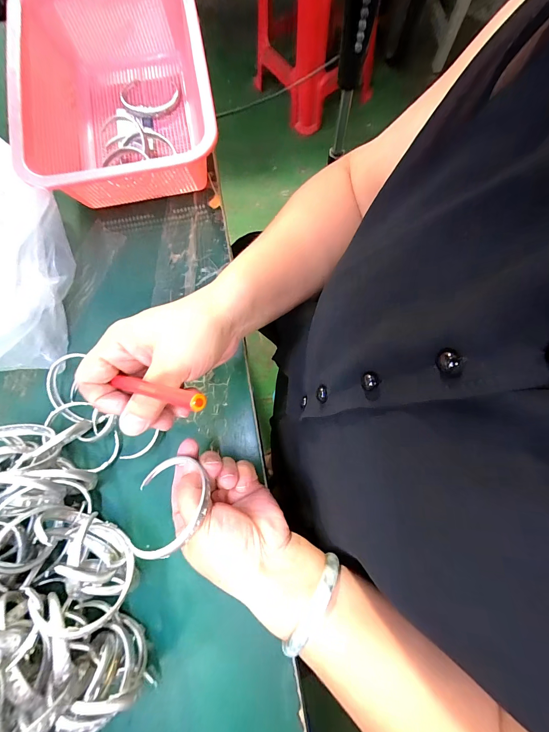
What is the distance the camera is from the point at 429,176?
0.570 feet

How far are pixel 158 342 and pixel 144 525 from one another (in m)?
0.190

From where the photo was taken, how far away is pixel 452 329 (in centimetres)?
13.6

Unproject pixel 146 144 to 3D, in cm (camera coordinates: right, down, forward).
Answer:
(-14.5, -25.6, 36.0)

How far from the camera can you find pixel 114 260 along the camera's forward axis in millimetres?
357

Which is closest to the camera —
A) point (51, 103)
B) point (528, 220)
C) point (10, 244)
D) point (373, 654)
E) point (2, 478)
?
point (528, 220)

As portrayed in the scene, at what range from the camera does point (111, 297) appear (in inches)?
13.52

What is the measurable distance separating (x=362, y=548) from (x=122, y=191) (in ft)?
1.375

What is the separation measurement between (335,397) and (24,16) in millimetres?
490

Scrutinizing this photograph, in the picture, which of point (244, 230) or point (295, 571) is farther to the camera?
point (244, 230)

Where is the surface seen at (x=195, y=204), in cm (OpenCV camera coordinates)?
(-9.0, -18.8, 36.1)

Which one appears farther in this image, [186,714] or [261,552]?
[186,714]

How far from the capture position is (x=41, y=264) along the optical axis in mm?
321

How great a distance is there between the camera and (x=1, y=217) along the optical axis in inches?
11.86

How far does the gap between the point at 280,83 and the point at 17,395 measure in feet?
4.590

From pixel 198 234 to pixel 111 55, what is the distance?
0.272m

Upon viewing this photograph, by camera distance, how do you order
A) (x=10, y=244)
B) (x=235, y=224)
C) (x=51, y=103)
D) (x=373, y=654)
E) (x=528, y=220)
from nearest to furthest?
(x=528, y=220) → (x=373, y=654) → (x=10, y=244) → (x=51, y=103) → (x=235, y=224)

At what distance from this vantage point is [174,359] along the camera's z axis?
202 millimetres

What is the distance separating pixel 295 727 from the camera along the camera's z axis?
253 mm

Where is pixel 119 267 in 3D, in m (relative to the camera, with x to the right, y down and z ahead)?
(-0.171, -0.111, 0.355)

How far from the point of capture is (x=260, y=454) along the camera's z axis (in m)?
0.300

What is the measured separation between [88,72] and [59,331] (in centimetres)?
33.9

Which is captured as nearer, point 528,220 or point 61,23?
point 528,220
